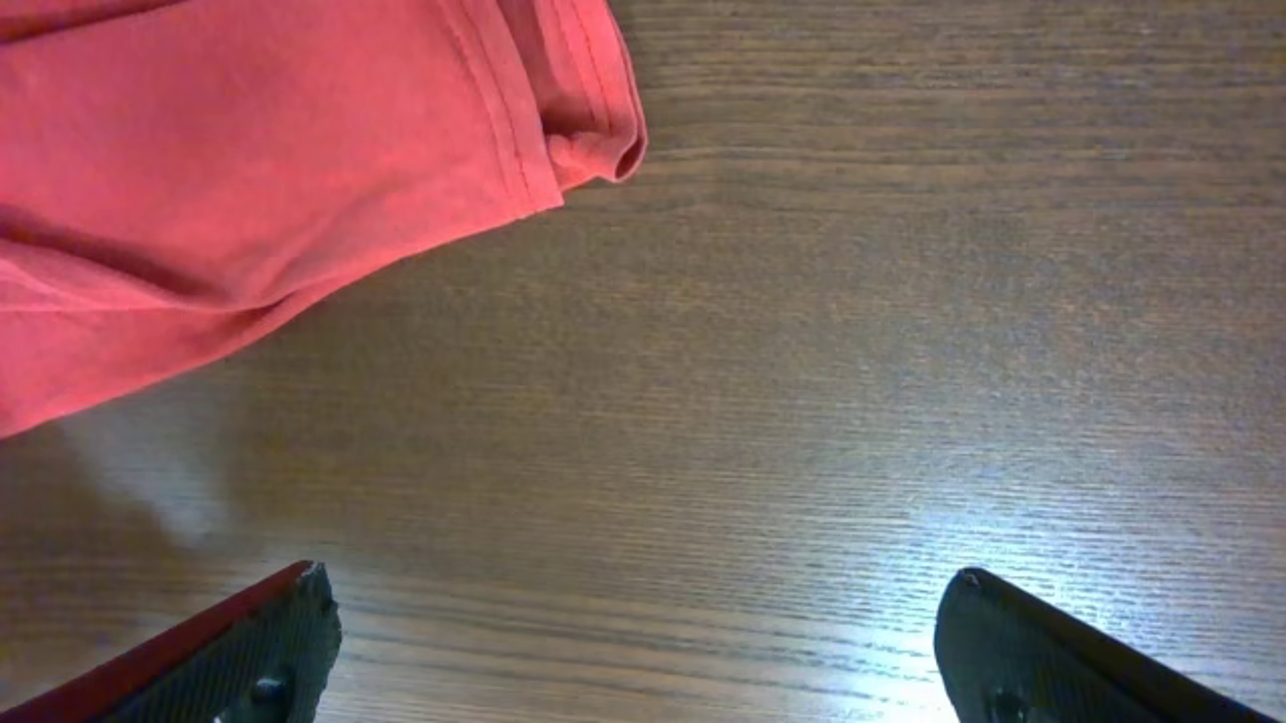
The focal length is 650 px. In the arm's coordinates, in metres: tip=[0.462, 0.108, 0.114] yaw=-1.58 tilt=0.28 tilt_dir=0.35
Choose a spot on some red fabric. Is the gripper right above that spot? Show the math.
Red fabric: pixel (256, 143)
Spot straight below the gripper: (675, 403)
Offset right in the picture ≈ -0.134 m
Offset up in the picture ≈ 0.082 m
Picture right, in the arm's axes = (cos(yaw), sin(yaw)) = (cos(-1.58), sin(-1.58)) = (-0.009, -1.000)
Picture up, in the arm's axes = (-sin(yaw), cos(yaw)) = (1.000, -0.009)
Move = offset right × picture right + offset up × picture up = -0.134 × (-0.009, -1.000) + 0.082 × (1.000, -0.009) = (0.083, 0.133) m
New position = tip + move = (0.462, 0.108) + (0.083, 0.133) = (0.545, 0.241) m
Distance to move = √(0.083² + 0.133²) = 0.157 m
Lined up (within 0.02 m)? 0.157 ≥ 0.02, so no
